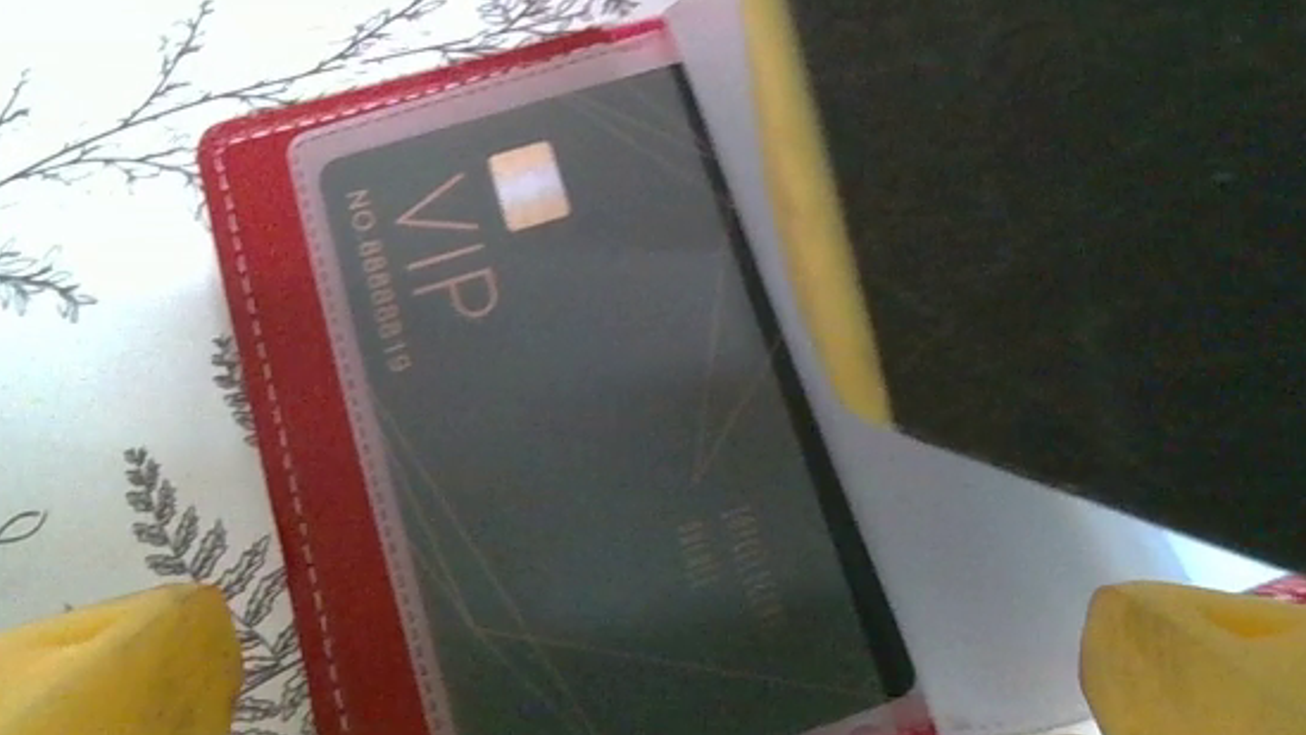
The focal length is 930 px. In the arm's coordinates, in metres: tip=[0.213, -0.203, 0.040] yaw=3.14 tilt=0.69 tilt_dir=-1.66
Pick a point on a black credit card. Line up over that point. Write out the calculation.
Black credit card: at (600, 498)
Where the gripper would land: (682, 602)
Gap right in the picture ≈ -0.010 m
Gap up in the picture ≈ 0.013 m
Picture right, in the arm's axes = (cos(yaw), sin(yaw)) = (cos(3.14), sin(3.14)) = (-1.000, 0.002)
Picture up, in the arm's axes = (-sin(yaw), cos(yaw)) = (-0.002, -1.000)
Move = gap right * picture right + gap up * picture up = -0.010 * (-1.000, 0.002) + 0.013 * (-0.002, -1.000) = (0.010, -0.013) m
New position = tip + move = (0.213, -0.203) + (0.010, -0.013) = (0.223, -0.216) m
Distance to move = sqrt(0.010^2 + (-0.013)^2) = 0.016 m
Lined up before the move (within 0.02 m)? 0.016 < 0.02, so yes
